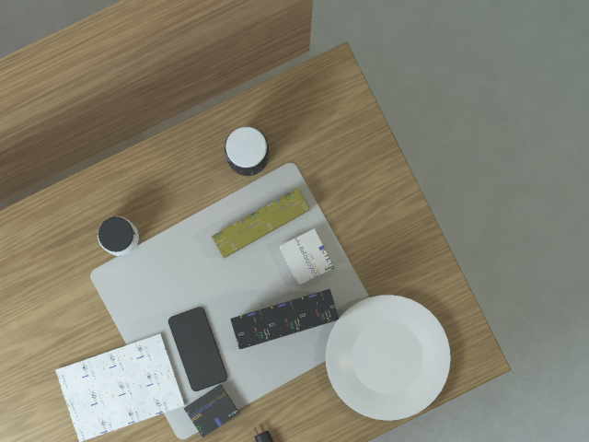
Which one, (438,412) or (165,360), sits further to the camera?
(438,412)

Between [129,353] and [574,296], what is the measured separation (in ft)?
4.519

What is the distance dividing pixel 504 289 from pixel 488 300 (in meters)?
0.051

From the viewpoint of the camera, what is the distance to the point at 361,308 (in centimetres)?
312.1

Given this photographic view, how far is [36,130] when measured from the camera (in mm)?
3423

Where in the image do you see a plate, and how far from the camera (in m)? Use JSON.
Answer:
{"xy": [387, 357], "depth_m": 3.127}

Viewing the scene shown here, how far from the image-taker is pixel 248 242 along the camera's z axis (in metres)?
3.115

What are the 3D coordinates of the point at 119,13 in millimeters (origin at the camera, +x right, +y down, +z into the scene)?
(-314, -371, 2816)

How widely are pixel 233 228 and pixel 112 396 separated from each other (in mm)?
408

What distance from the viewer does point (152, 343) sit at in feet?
10.238

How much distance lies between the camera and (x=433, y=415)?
3.988 m

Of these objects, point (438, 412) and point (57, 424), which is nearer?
point (57, 424)

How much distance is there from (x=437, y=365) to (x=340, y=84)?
1.958 ft

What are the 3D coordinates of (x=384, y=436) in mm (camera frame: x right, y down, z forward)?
(227, 546, 3983)

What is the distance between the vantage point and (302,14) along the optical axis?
358.2cm

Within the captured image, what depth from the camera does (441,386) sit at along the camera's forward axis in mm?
3105

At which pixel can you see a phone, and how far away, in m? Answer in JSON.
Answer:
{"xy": [197, 349], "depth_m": 3.123}

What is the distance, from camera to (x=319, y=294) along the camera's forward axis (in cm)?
298.0
